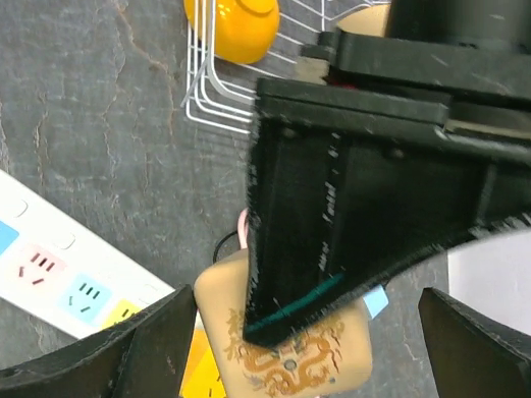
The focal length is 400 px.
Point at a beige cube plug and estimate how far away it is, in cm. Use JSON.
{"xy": [326, 359], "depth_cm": 14.2}
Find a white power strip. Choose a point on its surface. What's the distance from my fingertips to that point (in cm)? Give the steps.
Where the fingertips would meet: at (306, 299), depth ≈ 14.9 cm
White power strip: at (52, 268), depth ≈ 32.1 cm
Ahead = object depth − fingertip depth = 32.1 − 14.9 = 17.2 cm
Right of the fingertips ≈ -20.9 cm
Down from the fingertips ≈ -0.1 cm
Straight-line distance = √(ahead² + right² + down²) = √(17.2² + (-20.9)² + (-0.1)²) = 27.1 cm
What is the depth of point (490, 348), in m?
0.09
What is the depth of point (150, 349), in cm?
11.0
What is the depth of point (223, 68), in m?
0.48
